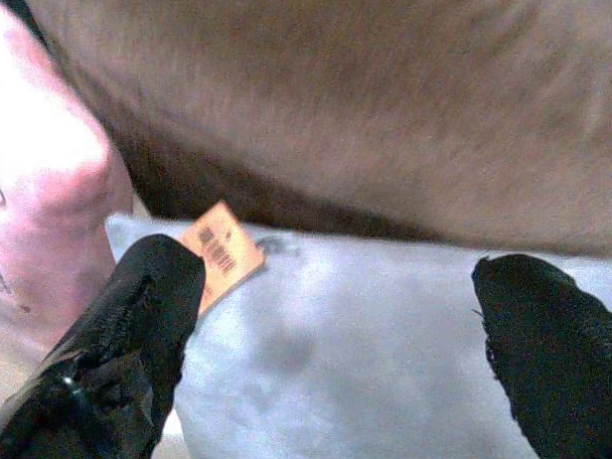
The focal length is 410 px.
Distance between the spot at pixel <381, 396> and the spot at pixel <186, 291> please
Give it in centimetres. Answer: around 12.0 centimetres
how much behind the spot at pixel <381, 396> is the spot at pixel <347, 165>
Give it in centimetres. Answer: around 4.0 centimetres
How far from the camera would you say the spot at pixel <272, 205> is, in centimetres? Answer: around 23.0 centimetres
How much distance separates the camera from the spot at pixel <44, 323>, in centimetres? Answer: around 32.9 centimetres
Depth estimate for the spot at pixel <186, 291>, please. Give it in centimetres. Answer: around 8.7 centimetres
